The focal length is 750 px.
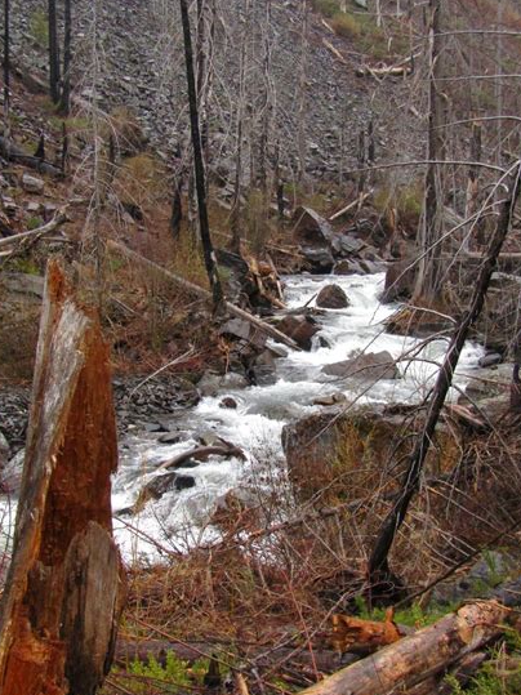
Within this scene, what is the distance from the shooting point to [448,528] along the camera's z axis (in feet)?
18.6

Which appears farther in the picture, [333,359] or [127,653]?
[333,359]

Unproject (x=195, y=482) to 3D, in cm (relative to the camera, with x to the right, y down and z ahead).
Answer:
(-73, 152, 838)

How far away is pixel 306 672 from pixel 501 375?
7.60 meters

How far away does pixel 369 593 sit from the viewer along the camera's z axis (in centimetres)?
447

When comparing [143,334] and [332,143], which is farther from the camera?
[332,143]

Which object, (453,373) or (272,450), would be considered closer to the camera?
(453,373)

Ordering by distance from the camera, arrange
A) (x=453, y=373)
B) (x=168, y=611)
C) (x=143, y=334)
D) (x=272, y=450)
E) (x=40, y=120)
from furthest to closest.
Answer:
(x=40, y=120)
(x=143, y=334)
(x=272, y=450)
(x=168, y=611)
(x=453, y=373)

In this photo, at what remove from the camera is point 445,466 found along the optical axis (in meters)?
6.75

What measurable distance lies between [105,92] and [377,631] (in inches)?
985

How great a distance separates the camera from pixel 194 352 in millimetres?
12538

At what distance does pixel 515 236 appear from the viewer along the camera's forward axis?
6901mm

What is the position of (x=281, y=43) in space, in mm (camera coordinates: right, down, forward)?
(959, -13735, 33473)

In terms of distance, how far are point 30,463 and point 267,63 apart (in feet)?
57.1

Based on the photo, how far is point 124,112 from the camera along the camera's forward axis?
21032 millimetres

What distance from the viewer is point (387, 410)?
24.4ft

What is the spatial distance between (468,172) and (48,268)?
37.8 ft

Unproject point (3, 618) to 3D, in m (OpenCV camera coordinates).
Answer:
(-0.83, 0.87, 2.40)

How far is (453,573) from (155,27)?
31.2 m

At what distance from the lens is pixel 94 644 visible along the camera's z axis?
8.54ft

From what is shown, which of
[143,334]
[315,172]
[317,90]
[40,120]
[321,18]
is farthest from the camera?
[321,18]

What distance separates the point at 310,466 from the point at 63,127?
56.6ft

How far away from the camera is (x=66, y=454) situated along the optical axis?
2.56 m
